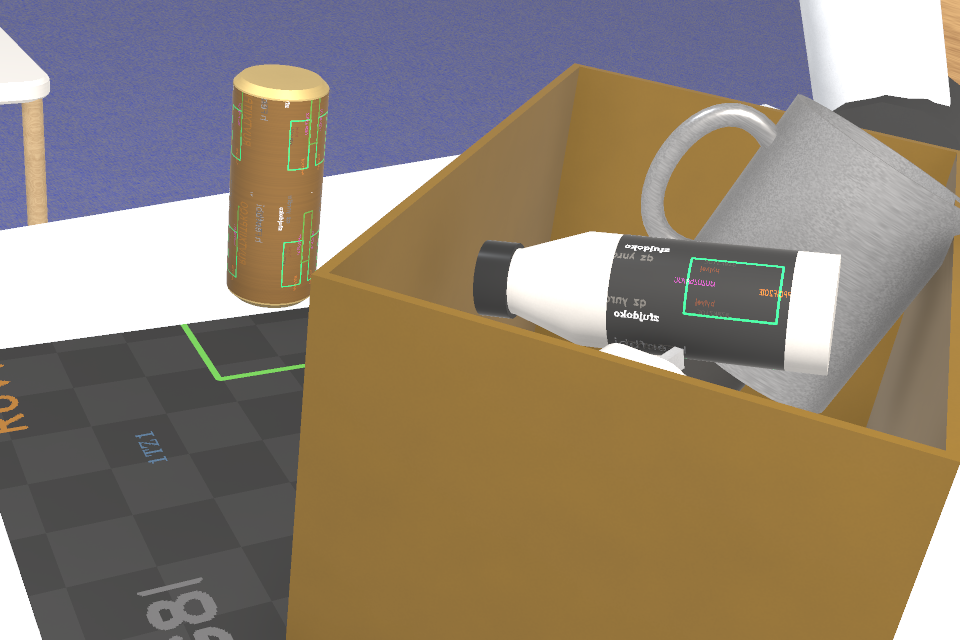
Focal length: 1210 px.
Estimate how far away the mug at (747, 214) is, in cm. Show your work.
Physical size: about 12.1 cm
Edges: (659, 149), (894, 322)
Size in the image = sqrt((894 - 659)^2 + (322 - 149)^2) = 292 px
Depth = focal length * physical size / size in the image = 1210 * 12.1 / 292 = 50.1 cm
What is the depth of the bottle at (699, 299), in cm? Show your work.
Physical size: about 13.4 cm
Edges: (474, 273), (834, 315)
Size in the image = sqrt((834 - 474)^2 + (315 - 273)^2) = 362 px
Depth = focal length * physical size / size in the image = 1210 * 13.4 / 362 = 44.8 cm
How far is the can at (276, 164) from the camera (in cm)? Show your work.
Physical size: about 14.0 cm
Edges: (269, 307), (282, 65)
Size in the image = sqrt((282 - 269)^2 + (307 - 65)^2) = 242 px
Depth = focal length * physical size / size in the image = 1210 * 14.0 / 242 = 70.0 cm
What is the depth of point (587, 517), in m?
0.386
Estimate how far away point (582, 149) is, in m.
0.653
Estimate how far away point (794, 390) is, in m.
0.506
